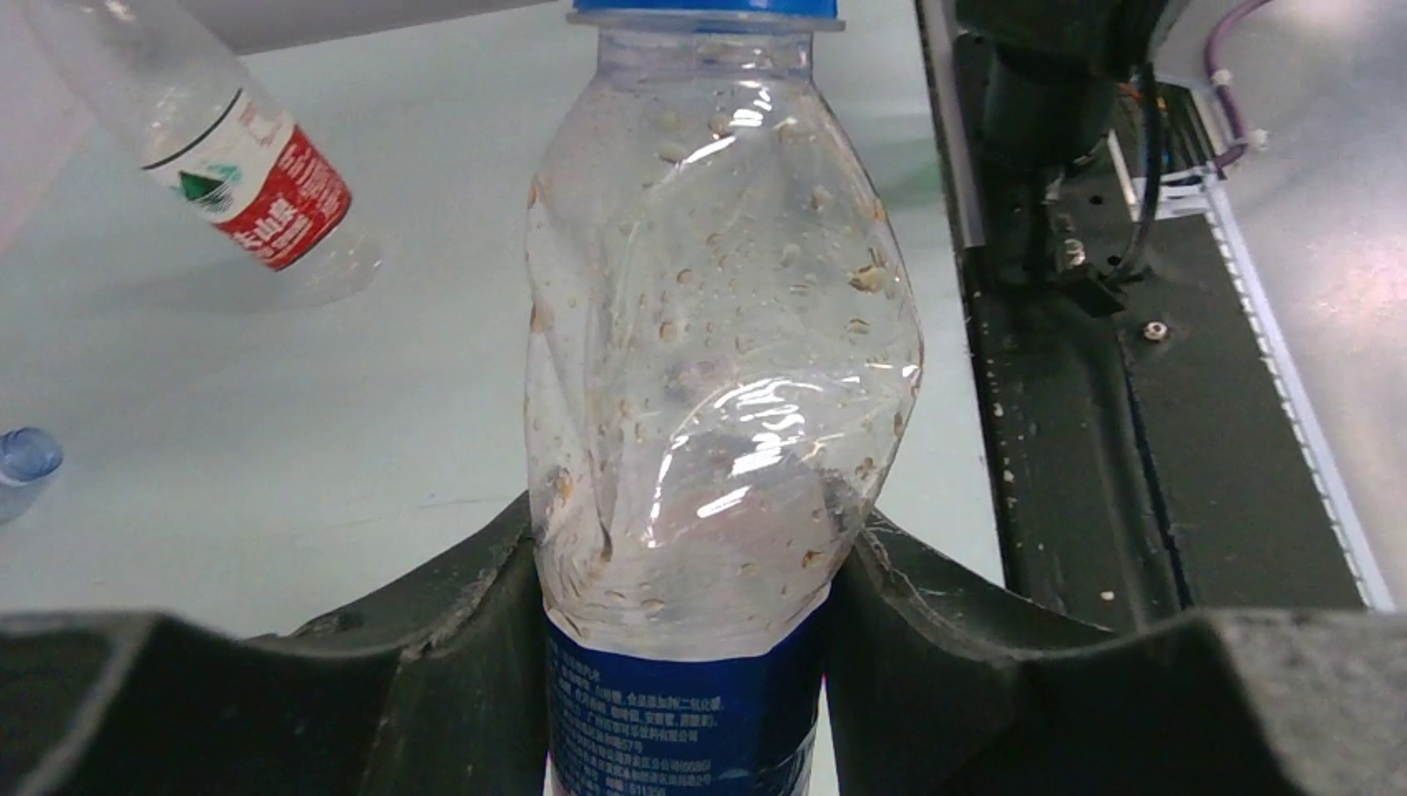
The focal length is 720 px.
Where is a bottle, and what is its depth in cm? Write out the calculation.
Position in the image: (218, 141)
Edge pixels: (156, 178), (257, 83)
Size in pixels = √((257 − 156)² + (178 − 83)²) = 139 px
Real size ≈ 7.0 cm
Depth = focal length × real size ÷ size in pixels = 720 × 7.0 ÷ 139 = 36.3 cm
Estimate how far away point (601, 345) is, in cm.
8.5
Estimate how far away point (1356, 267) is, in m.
0.333
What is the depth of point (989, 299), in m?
0.361
